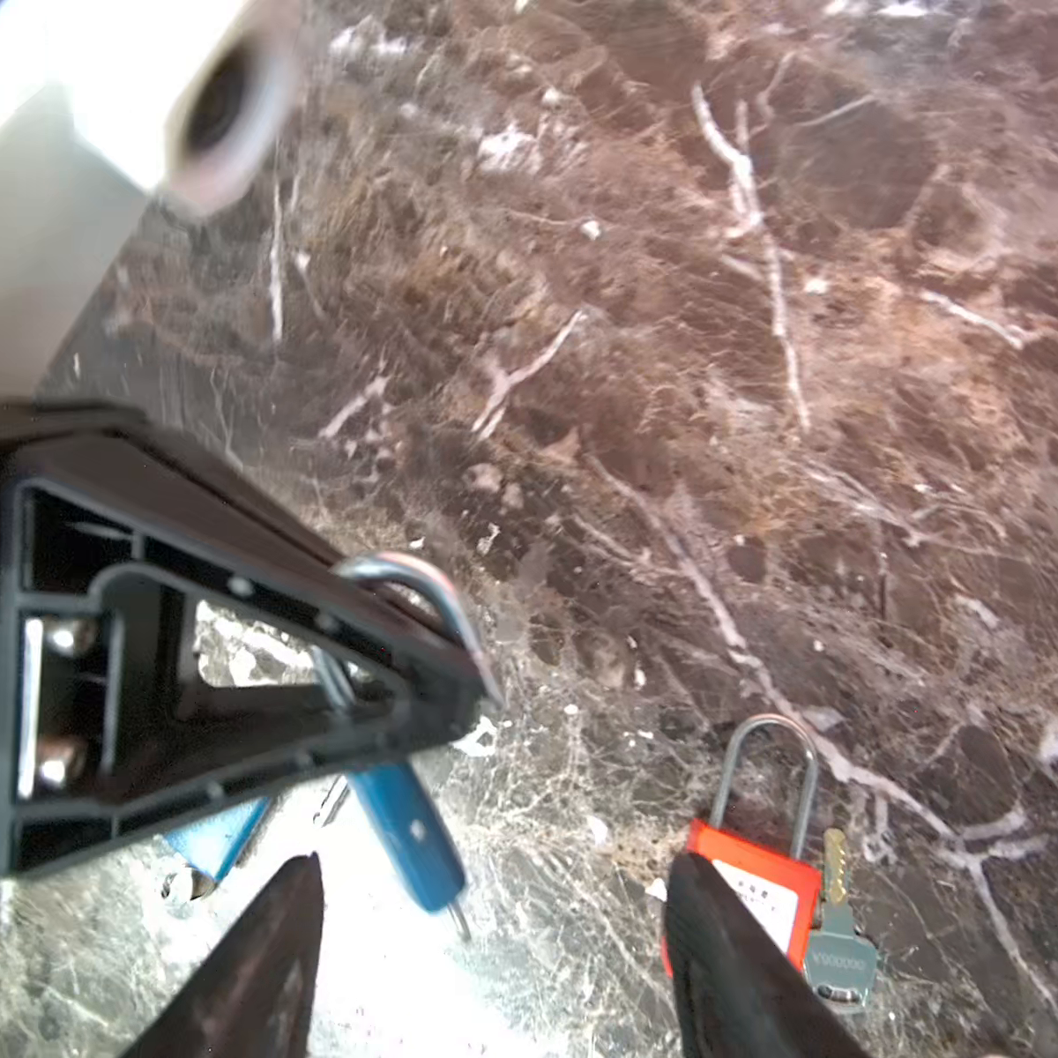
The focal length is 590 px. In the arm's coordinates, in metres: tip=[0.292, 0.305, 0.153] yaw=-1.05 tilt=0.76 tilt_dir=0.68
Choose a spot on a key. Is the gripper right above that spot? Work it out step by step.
Key: pixel (840, 967)
Going straight down, the gripper lands at: (538, 796)
Offset right in the picture ≈ 0.100 m
Offset up in the picture ≈ -0.051 m
Picture right, in the arm's axes = (cos(yaw), sin(yaw)) = (cos(-1.05), sin(-1.05)) = (0.498, -0.867)
Picture up, in the arm's axes = (-sin(yaw), cos(yaw)) = (0.867, 0.498)
Move = offset right × picture right + offset up × picture up = 0.100 × (0.498, -0.867) + (-0.051) × (0.867, 0.498) = (0.006, -0.112) m
Goal = tip + move = (0.292, 0.305) + (0.006, -0.112) = (0.298, 0.193) m
Length of the move = √(0.006² + (-0.112)²) = 0.112 m
Lined up (within 0.02 m)? 0.112 ≥ 0.02, so no
